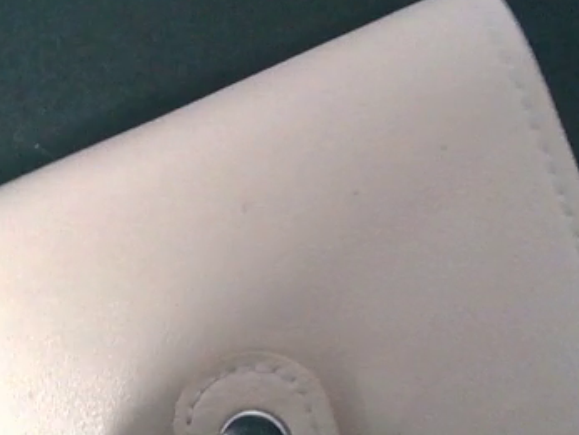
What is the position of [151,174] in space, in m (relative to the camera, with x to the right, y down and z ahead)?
(-0.020, -0.006, 0.093)

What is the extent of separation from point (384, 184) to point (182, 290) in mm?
32

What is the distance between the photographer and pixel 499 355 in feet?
0.296

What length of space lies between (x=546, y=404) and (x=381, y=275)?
29mm

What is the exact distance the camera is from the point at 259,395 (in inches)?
3.48

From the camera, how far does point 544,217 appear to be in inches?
3.55

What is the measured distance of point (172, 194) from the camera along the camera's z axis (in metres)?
0.092

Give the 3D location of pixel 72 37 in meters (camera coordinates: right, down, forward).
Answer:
(-0.039, -0.032, 0.116)

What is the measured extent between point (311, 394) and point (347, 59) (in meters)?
0.046

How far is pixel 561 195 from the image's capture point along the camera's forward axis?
90mm

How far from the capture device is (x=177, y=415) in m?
0.090

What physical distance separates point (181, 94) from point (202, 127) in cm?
2.3

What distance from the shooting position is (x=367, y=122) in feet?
0.297

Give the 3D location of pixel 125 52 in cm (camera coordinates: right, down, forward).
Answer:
(-2.9, -2.9, 11.5)

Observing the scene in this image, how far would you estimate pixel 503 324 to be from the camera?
3.55 inches

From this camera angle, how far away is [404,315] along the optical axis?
3.55 inches

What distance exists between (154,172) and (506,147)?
4.8cm

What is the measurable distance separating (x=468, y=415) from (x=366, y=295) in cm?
2.2
